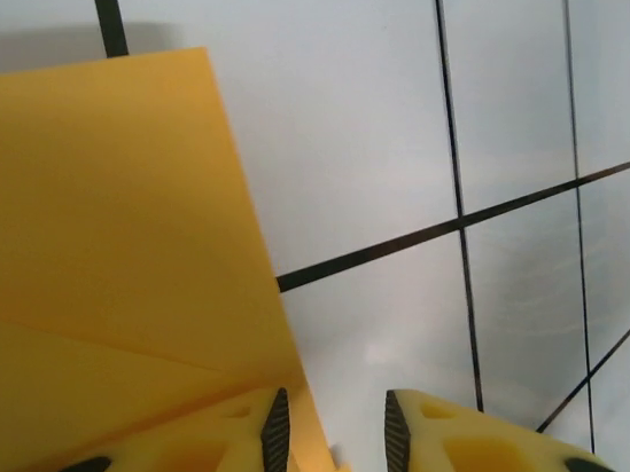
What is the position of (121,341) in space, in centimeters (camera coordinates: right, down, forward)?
(-3.2, 1.7, 7.5)

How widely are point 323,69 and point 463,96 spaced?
0.061 meters

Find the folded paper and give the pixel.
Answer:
[105,220]

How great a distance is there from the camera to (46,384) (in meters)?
0.069

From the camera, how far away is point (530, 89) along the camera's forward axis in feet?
0.593

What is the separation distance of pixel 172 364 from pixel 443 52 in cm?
12.2

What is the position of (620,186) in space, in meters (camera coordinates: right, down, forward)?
(0.174, -0.029, 0.252)

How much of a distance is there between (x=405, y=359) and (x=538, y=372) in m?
0.092

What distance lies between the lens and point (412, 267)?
0.442 feet

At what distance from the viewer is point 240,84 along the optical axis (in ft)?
0.320

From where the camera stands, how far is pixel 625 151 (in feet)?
0.846

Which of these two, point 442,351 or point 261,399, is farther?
point 442,351

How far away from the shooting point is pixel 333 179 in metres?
0.115

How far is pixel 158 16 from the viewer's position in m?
0.086

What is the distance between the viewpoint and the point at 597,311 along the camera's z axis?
9.11 inches

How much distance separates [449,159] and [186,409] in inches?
4.27

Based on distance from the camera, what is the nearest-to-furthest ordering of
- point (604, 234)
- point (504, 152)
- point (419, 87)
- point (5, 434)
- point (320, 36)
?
point (5, 434) → point (320, 36) → point (419, 87) → point (504, 152) → point (604, 234)

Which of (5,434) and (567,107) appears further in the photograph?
(567,107)
